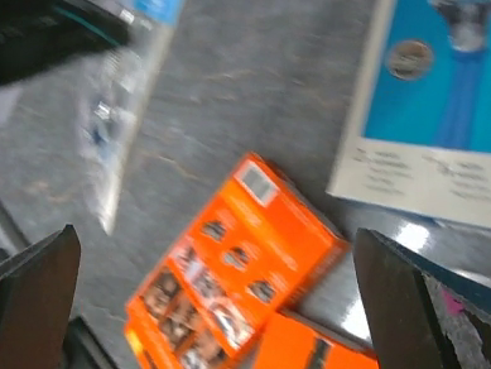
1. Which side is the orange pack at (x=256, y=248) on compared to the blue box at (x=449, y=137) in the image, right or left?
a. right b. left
b. left
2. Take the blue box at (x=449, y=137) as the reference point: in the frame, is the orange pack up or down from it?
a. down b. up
a. down
